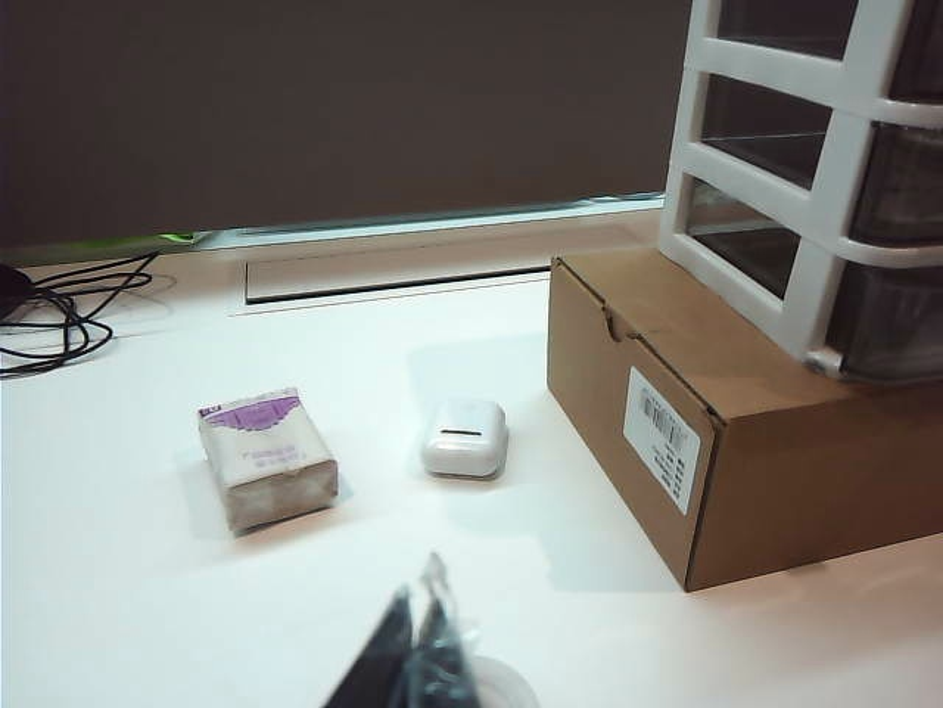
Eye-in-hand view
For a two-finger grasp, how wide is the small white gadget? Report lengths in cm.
Approximately 4.3 cm

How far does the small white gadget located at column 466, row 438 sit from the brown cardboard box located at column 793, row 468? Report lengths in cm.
Approximately 15.3 cm

